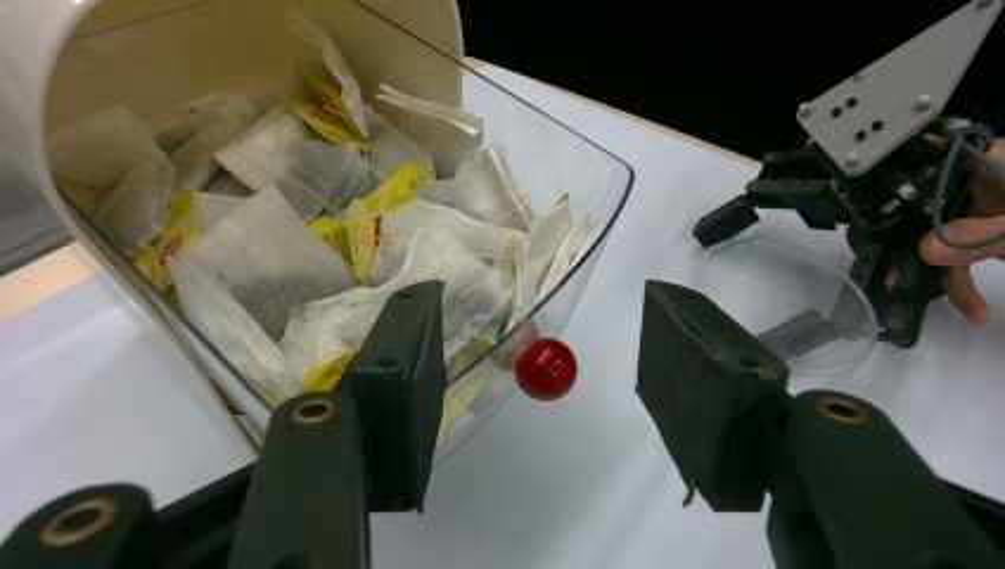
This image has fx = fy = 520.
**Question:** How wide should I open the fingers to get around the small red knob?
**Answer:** 1.6 centimeters.

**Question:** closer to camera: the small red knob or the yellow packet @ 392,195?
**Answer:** The small red knob.

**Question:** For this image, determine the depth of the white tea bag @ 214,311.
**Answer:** 13.4 centimeters.

